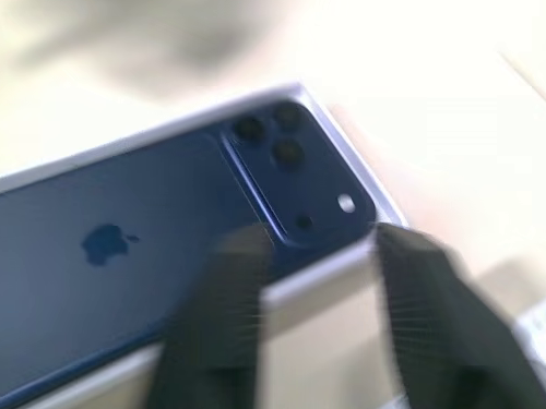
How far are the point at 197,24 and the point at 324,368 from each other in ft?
0.643

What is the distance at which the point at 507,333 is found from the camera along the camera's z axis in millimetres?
65

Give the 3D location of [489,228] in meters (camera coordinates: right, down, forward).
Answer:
(0.100, 0.011, 0.195)

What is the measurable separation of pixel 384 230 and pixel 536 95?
20.5cm

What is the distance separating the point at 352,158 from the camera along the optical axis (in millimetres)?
203

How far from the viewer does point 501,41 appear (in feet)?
0.855

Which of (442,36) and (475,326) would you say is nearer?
(475,326)

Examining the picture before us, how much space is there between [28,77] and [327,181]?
0.517ft

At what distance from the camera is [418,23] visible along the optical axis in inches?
10.35

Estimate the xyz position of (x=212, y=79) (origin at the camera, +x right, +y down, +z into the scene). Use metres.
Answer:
(-0.031, -0.065, 0.223)

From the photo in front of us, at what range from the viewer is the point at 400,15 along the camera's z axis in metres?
0.265

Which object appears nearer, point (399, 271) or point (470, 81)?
point (399, 271)

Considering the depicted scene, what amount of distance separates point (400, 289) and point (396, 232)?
1.6 cm

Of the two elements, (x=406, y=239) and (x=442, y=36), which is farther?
(x=442, y=36)

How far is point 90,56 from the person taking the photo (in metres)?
0.226

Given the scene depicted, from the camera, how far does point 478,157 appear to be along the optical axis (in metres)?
0.215

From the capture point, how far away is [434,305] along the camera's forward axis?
6.7 cm
